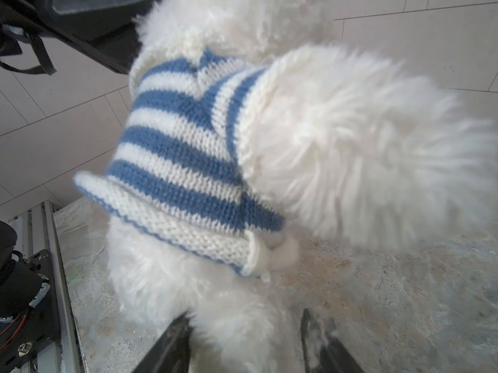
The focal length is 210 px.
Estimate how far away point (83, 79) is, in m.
0.515
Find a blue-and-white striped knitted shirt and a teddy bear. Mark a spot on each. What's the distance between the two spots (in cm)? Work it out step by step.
Blue-and-white striped knitted shirt: at (172, 185), depth: about 7.2 cm
Teddy bear: at (280, 130), depth: about 5.5 cm
Gap in the image plane: about 3.6 cm
Depth gap = 7.2 - 5.5 = 1.7 cm
Total distance = sqrt(gap in the image plane^2 + depth gap^2) = sqrt(3.6^2 + 1.7^2) = 4.0 cm
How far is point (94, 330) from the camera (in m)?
0.295
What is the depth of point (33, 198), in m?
0.541
